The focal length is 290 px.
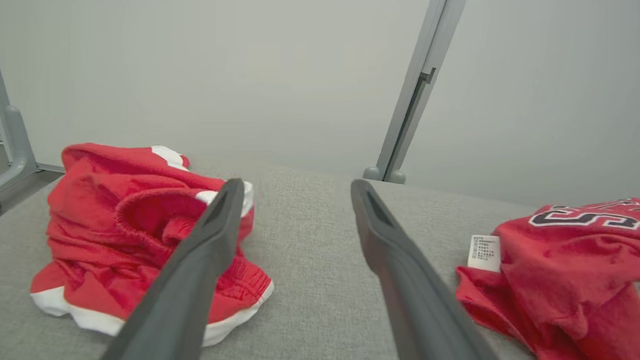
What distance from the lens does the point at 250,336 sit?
0.651 ft

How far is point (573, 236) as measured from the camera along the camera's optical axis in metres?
0.227

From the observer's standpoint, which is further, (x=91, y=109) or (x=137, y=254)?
(x=91, y=109)

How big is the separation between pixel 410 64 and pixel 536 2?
268 mm

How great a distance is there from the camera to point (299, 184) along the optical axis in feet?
1.293

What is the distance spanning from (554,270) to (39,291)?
353 mm

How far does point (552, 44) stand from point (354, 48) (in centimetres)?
42.2

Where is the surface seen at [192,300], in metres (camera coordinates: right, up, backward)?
(-0.031, -0.029, -0.068)

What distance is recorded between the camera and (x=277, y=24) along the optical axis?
1.942 feet

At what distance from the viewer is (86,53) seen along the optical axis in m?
0.622

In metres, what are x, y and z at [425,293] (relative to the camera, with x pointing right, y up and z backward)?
(0.023, -0.025, -0.065)

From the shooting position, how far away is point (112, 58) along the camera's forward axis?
0.628 m

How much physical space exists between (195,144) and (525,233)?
72.3 centimetres

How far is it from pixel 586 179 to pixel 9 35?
1507mm

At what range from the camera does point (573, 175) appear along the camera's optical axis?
0.758m

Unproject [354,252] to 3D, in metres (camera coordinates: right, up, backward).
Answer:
(0.034, -0.071, -0.286)

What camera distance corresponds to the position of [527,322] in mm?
224

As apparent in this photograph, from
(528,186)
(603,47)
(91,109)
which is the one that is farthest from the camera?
(528,186)

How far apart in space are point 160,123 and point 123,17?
0.251 metres

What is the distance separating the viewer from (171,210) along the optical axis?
193 mm

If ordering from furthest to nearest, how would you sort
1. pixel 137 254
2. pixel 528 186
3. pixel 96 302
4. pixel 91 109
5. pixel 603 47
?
pixel 528 186 → pixel 91 109 → pixel 603 47 → pixel 137 254 → pixel 96 302

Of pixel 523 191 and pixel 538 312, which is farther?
pixel 523 191

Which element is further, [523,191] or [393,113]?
[523,191]
